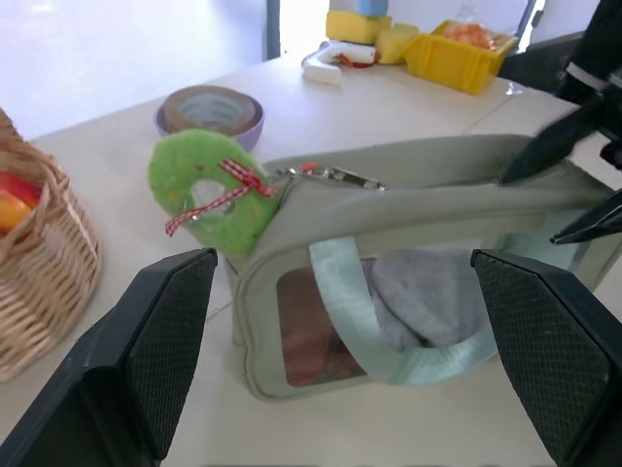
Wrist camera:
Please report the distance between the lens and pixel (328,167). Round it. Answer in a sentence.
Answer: It's 22 cm away.
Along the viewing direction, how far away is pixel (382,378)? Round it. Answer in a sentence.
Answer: It's about 21 cm away.
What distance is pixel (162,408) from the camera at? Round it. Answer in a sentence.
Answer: I'd say 7 cm.
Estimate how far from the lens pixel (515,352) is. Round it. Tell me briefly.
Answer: About 8 cm.
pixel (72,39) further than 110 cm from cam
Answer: Nope
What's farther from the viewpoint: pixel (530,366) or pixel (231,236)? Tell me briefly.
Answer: Pixel (231,236), by depth.
